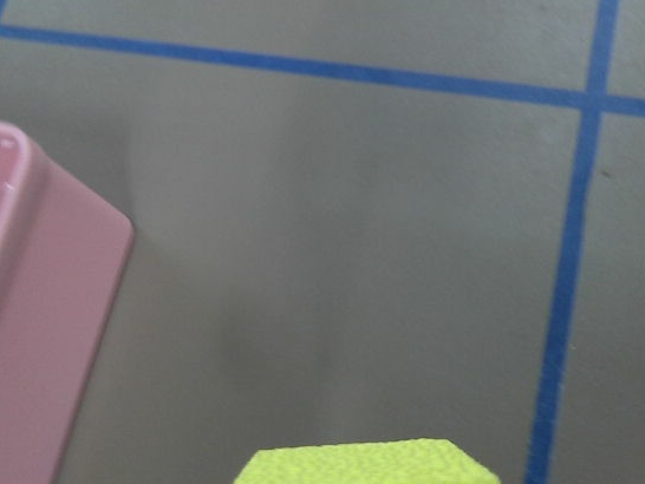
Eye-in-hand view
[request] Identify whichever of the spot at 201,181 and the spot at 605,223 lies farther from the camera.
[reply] spot at 201,181
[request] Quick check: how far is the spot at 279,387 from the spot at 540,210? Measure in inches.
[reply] 6.4
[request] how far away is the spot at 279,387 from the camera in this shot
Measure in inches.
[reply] 11.2
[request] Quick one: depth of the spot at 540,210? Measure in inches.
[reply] 11.0
